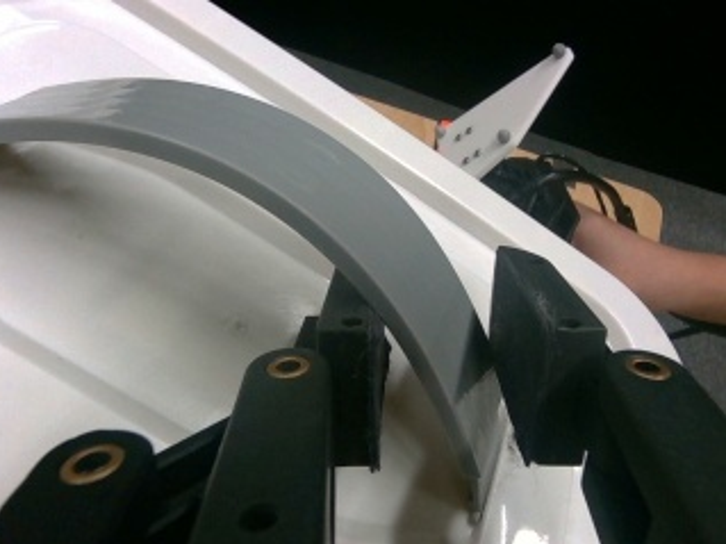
Measured from the camera, the spot at (679, 199) sits behind the spot at (513, 144) by 99.3 centimetres.
The depth of the spot at (645, 180) is 119.8 centimetres.
Taking the spot at (724, 258) as the reference, the spot at (572, 105) is farther away by 67.7 centimetres.
Between the spot at (724, 258) and the spot at (645, 180), the distance is 103.7 centimetres.
In camera coordinates, the spot at (695, 315) has a depth of 31.2 centimetres.
Along the camera's viewing axis, the spot at (695, 265) is 30.0 centimetres out.
distance from the spot at (695, 265) to the spot at (695, 315) is roughly 3.7 centimetres
